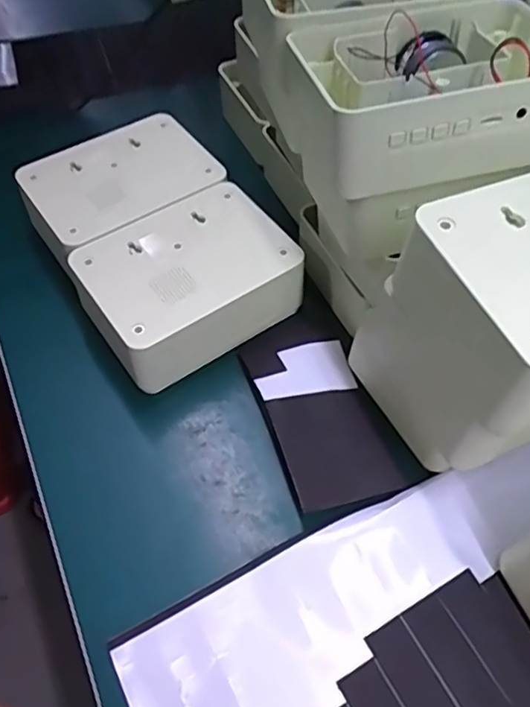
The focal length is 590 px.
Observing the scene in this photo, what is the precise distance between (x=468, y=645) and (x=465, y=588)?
0.094 feet

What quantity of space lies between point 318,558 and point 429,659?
7.7cm

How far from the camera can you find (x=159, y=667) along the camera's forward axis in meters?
0.323

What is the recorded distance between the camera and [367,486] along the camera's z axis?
0.369 m

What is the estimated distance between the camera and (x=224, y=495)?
0.374m

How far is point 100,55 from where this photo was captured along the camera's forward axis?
1.985 ft

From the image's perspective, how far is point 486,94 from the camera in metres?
0.279

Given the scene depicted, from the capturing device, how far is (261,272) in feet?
1.318

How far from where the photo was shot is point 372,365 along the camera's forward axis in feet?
1.293

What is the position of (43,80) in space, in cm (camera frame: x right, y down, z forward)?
(-22.1, -27.2, 58.5)

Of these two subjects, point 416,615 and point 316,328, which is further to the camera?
point 316,328

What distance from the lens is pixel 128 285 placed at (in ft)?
1.300

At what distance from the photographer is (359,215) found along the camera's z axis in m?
0.324

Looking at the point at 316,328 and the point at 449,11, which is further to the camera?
the point at 316,328

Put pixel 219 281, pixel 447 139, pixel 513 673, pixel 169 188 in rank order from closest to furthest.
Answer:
pixel 447 139, pixel 513 673, pixel 219 281, pixel 169 188

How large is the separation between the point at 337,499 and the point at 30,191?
328mm

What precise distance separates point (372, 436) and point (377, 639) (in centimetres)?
11.8

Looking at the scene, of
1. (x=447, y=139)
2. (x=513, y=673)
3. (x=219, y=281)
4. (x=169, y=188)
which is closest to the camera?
(x=447, y=139)

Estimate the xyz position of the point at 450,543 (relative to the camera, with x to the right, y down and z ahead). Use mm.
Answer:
(110, 112, 355)

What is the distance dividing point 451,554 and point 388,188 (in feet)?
0.703

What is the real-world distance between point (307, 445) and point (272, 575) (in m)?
0.078

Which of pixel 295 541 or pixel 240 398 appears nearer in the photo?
pixel 295 541

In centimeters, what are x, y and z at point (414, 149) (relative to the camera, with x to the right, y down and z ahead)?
(7.4, -10.0, 28.9)
